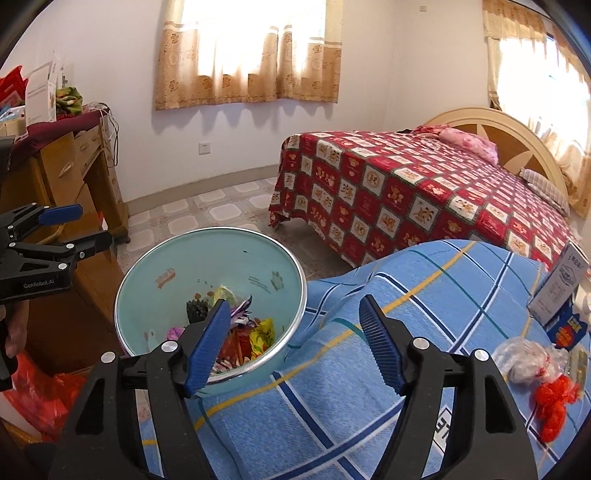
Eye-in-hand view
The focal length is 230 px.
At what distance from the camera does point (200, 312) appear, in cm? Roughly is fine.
The depth is 34 centimetres.
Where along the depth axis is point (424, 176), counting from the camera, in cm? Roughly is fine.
Depth: 60 centimetres.
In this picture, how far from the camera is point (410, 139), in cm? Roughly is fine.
It's about 123 centimetres away.
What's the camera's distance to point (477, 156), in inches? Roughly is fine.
The depth is 52 inches.
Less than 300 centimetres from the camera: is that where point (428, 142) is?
Yes
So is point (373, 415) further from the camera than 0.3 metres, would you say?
No
